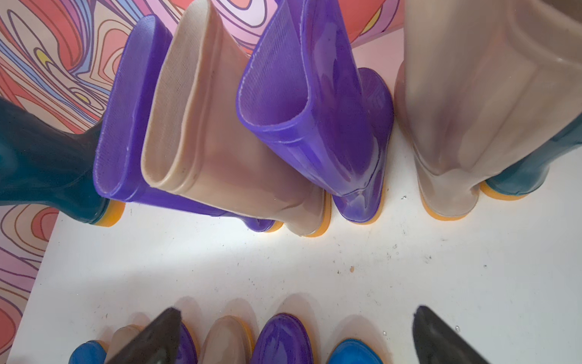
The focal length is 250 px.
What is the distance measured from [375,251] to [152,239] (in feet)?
1.463

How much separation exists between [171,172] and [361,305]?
28.4 cm

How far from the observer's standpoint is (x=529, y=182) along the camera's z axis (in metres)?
0.260

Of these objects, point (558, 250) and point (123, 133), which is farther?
point (558, 250)

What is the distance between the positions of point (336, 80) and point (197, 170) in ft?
0.374

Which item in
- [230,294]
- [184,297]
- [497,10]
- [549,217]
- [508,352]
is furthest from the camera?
[184,297]

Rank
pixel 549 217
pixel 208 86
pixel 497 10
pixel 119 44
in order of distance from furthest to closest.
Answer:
1. pixel 119 44
2. pixel 549 217
3. pixel 208 86
4. pixel 497 10

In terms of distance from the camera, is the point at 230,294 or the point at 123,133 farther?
the point at 230,294

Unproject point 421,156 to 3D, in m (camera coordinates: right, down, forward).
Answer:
(0.142, -0.026, 0.273)

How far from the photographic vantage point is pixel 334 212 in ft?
1.281

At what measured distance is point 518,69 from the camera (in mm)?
110

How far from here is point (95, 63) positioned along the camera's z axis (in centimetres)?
55.8

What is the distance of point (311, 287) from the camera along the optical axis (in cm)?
36.5

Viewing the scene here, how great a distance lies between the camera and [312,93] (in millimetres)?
127

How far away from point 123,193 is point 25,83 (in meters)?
0.680

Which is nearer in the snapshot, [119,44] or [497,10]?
[497,10]

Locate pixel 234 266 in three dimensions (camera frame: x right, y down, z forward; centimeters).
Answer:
(-9.4, 13.2, 43.1)

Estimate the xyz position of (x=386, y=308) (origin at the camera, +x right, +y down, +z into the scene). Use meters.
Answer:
(0.119, 0.147, 0.316)

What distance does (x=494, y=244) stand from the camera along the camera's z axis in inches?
11.56

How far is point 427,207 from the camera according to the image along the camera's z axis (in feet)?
1.078

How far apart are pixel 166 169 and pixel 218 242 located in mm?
316

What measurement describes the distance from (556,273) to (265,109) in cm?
34.2

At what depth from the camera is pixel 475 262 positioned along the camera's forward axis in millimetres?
295
